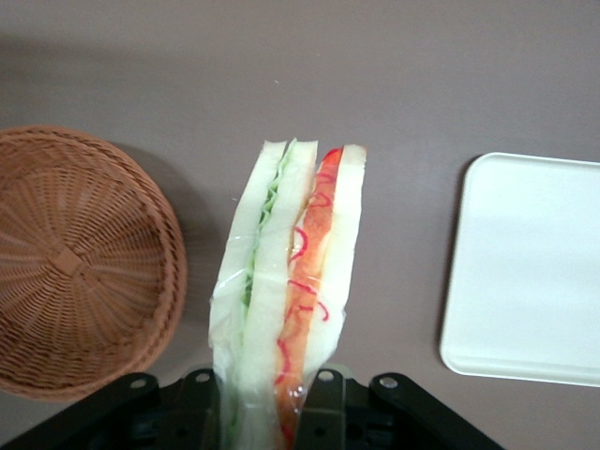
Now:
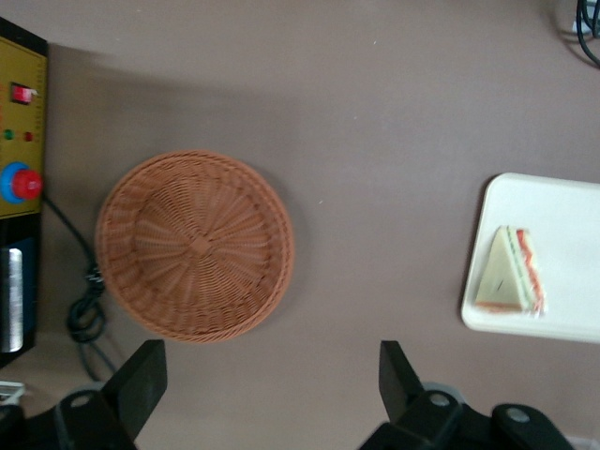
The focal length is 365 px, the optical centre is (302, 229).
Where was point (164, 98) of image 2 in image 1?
[15, 62]
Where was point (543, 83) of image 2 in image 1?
[537, 28]
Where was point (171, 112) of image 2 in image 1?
[26, 80]
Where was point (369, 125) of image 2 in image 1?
[297, 91]
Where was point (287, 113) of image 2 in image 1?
[183, 79]
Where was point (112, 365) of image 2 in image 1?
out of view
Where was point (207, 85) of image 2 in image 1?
[74, 44]
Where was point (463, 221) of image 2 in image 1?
[435, 222]
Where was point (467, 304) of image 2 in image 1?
[447, 339]
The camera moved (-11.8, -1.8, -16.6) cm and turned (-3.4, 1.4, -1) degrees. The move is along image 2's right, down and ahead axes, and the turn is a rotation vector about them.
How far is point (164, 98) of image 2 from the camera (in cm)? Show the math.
Match in image 1: (15, 62)
Lens distortion: small
Corrected for the turn = (15, 62) rotated by (3.4, -1.4, 1) degrees = (-6, 26)
Parallax in x = -6 − 164 = -170 px
Pixels from centre = -6 − 302 = -308 px
Depth = (focal length × move right − pixels from centre × move ahead) / parallax = (365 × (-11.8) − (-308) × (-16.6)) / (-170) = (-4307 − 5112.8) / (-170) = -9419.8 / (-170) = 55.4 cm
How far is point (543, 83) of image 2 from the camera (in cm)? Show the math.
Match in image 1: (537, 28)
Lens distortion: small
Corrected for the turn = (537, 28) rotated by (3.4, -1.4, 1) degrees = (536, 6)
Parallax in y = 6 − 83 = -77 px
Pixels from centre = 6 − 229 = -223 px
Depth = (focal length × move down − pixels from centre × move ahead) / parallax = (365 × (-1.8) − (-223) × (-16.6)) / (-77) = (-657 − 3701.8) / (-77) = -4358.8 / (-77) = 56.6 cm
